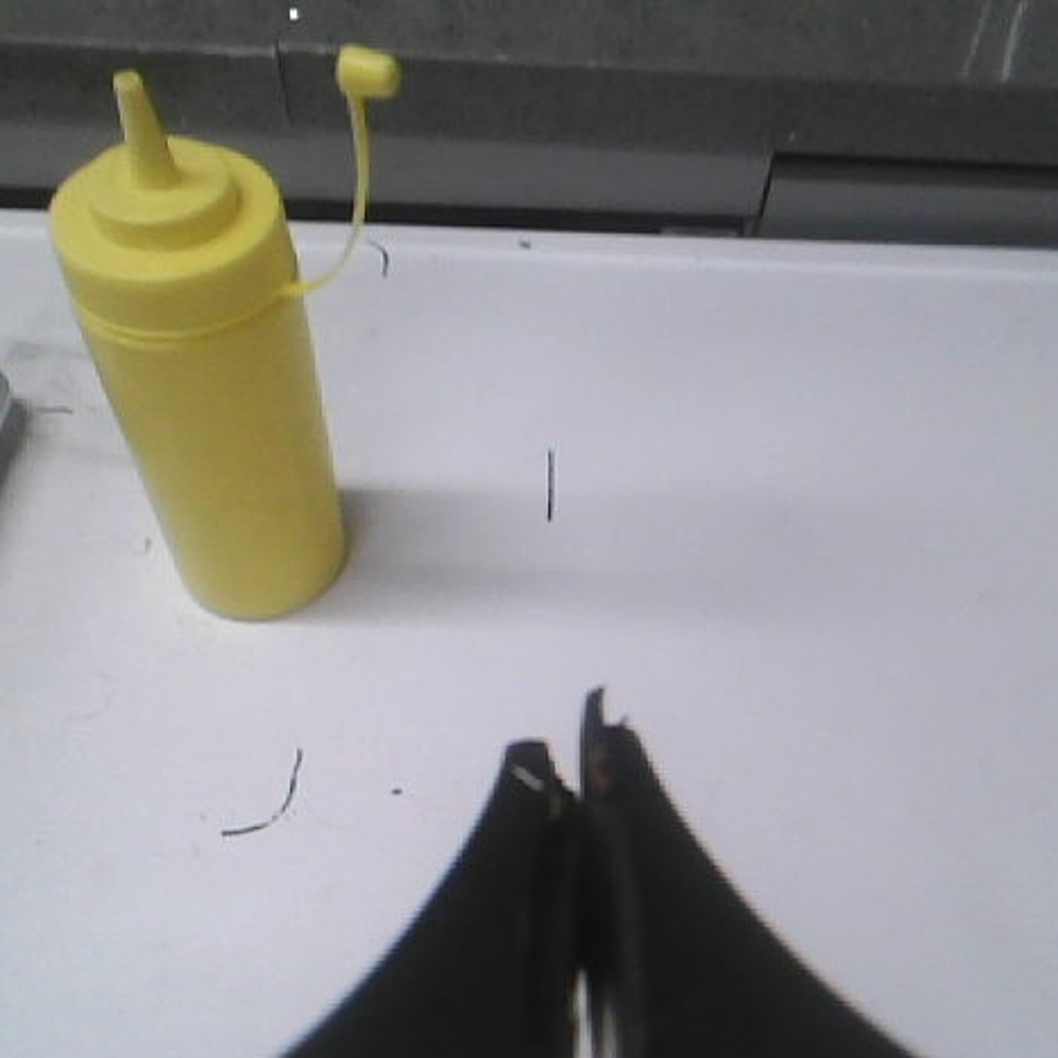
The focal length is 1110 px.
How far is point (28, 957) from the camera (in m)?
0.333
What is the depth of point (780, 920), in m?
0.348
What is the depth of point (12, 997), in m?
0.326
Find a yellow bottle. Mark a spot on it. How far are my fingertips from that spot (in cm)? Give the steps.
Where the fingertips would meet: pixel (583, 823), depth ≈ 11.7 cm
Yellow bottle: pixel (171, 236), depth ≈ 28.3 cm
Ahead = object depth − fingertip depth = 28.3 − 11.7 = 16.6 cm
Right of the fingertips ≈ -10.0 cm
Down from the fingertips ≈ -10.3 cm
Straight-line distance = √(ahead² + right² + down²) = √(16.6² + (-10.0)² + (-10.3)²) = 21.9 cm
